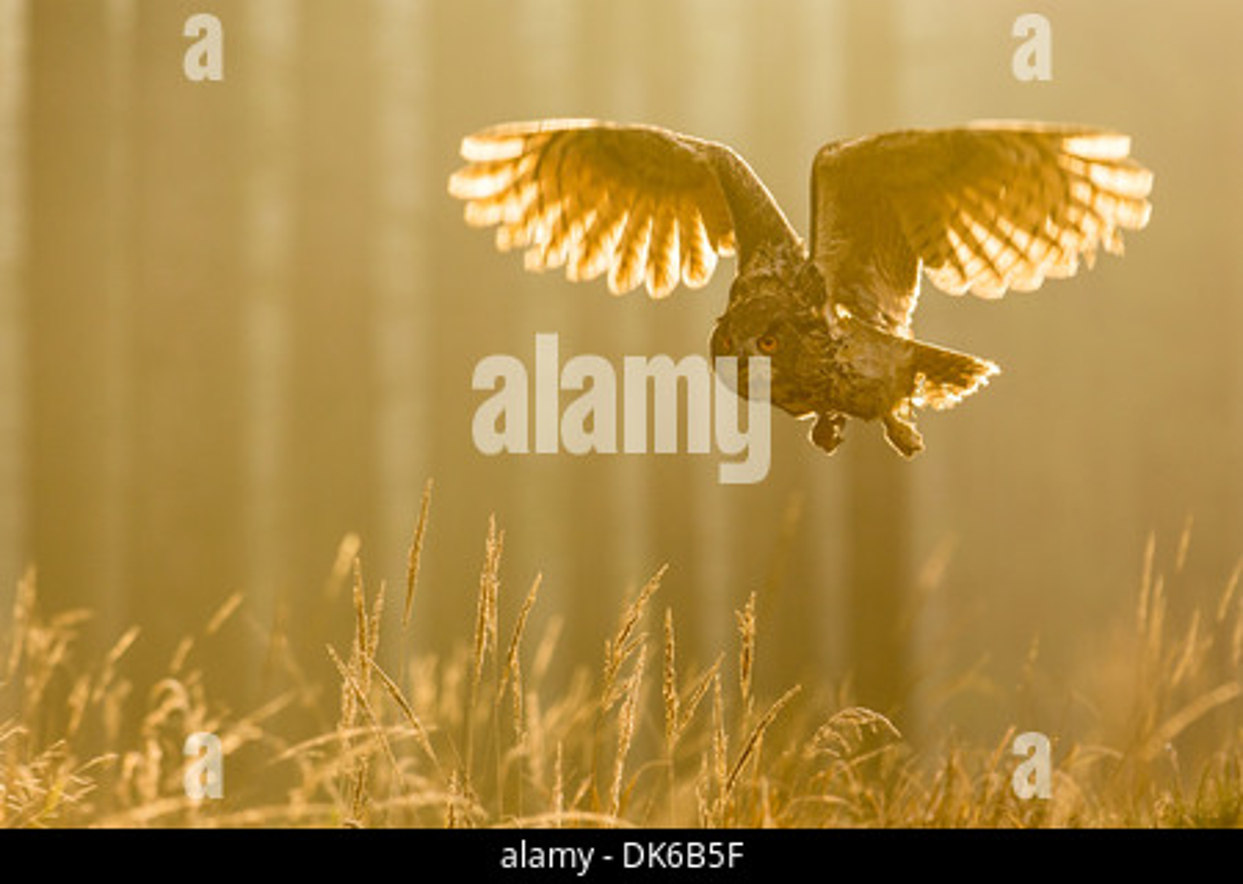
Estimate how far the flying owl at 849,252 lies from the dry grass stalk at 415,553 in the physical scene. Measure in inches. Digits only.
46.2
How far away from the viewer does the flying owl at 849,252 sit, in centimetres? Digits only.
435.2
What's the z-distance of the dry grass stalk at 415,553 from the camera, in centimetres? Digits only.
385.5
